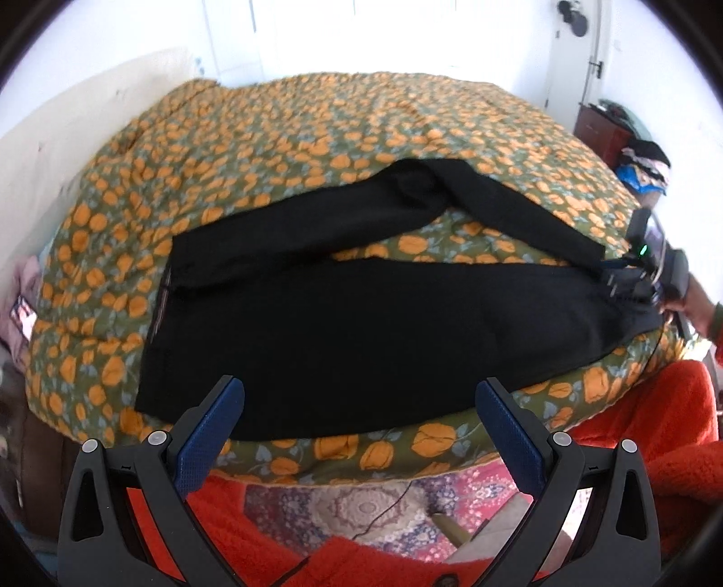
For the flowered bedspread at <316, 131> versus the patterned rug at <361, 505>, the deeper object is the flowered bedspread.
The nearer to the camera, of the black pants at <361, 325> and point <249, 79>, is the black pants at <361, 325>.
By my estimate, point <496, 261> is 376 millimeters from the camera.
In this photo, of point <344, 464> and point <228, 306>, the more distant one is point <228, 306>.
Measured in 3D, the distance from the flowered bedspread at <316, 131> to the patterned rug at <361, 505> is 1021 millimeters.
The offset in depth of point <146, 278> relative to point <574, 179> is -132 millimeters.
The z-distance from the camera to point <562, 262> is 366 millimeters.
